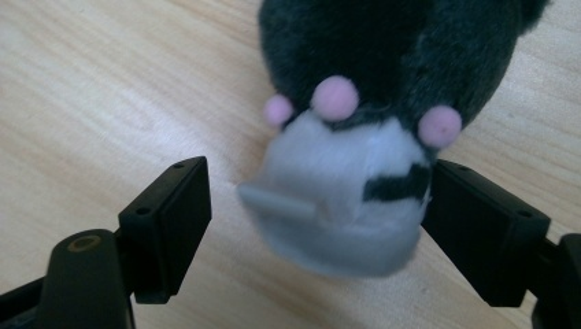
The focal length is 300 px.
Query: How far does the plush toy at (356, 130) lie from the point of view of this shot? Use mm.
Result: 75 millimeters.
